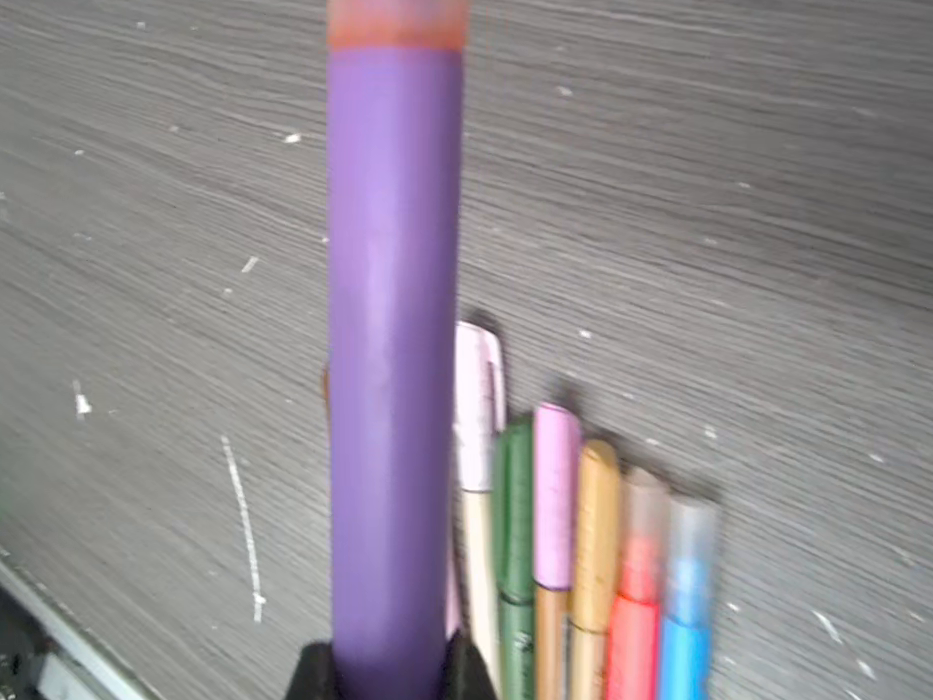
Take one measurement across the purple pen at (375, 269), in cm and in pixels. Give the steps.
True size ~ 1.4 cm
Edges: (328, 269), (457, 269)
Size in pixels = 457 - 328 = 129 px
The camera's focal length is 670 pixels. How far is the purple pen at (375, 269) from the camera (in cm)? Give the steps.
Distance from the camera = focal length * true size / size in pixels = 670 * 1.4 / 129 = 7.3 cm
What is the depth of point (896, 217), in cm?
20.0
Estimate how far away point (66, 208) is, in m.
0.367
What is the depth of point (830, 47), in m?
0.209
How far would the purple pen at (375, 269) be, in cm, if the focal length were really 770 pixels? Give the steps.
Distance from the camera = focal length * true size / size in pixels = 770 * 1.4 / 129 = 8.4 cm
